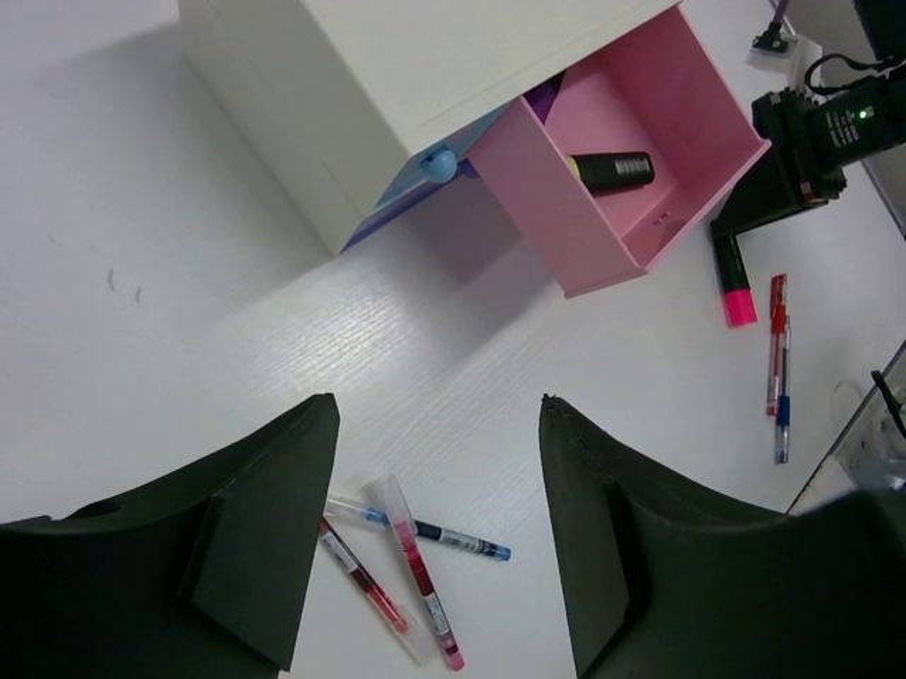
[request] How far past the fingertips, in the pointing direction, is the pink drawer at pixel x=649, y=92?
[reply] Approx. 30.1 centimetres.
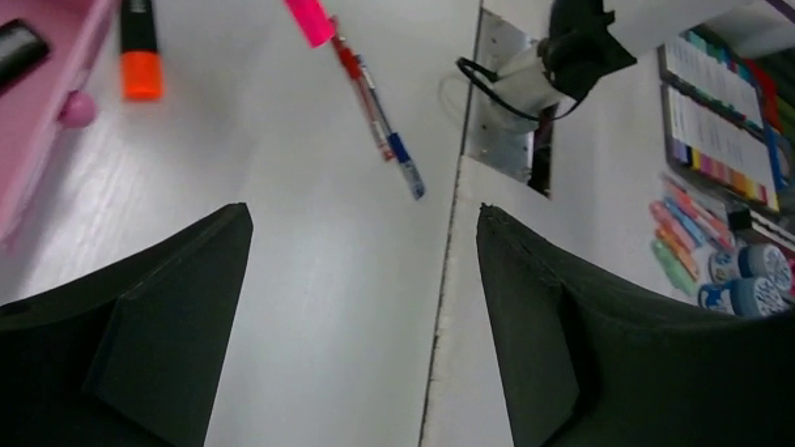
[request] How far past the fingertips, in the pointing direction, is the orange highlighter?
[reply] Approx. 22.4 centimetres.
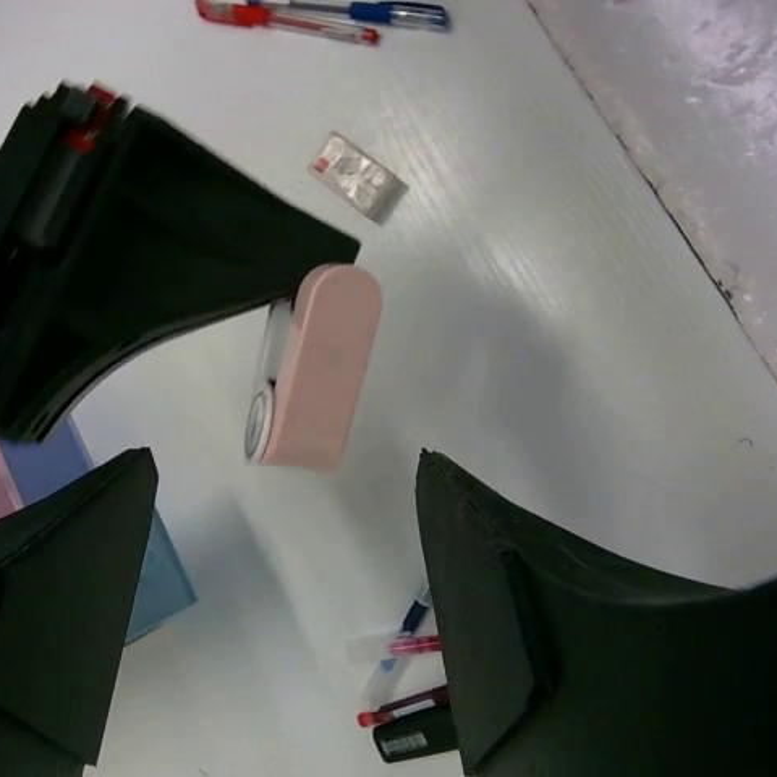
[request] How far past the fingertips, in the pointing direction, is the red pen at pixel x=373, y=36?
[reply] Approx. 34.5 centimetres.
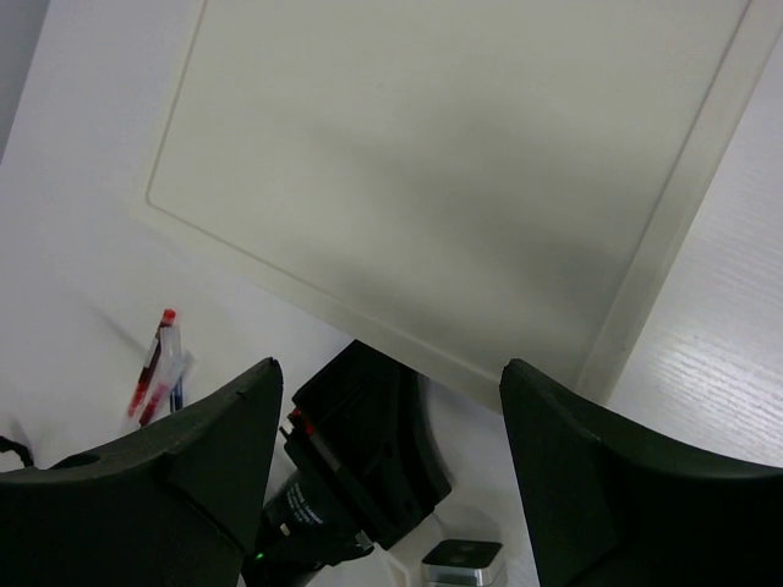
[request] How far past the fingertips, in the pointing direction, is the red pen at pixel x=169, y=314?
[reply] Approx. 20.2 centimetres.
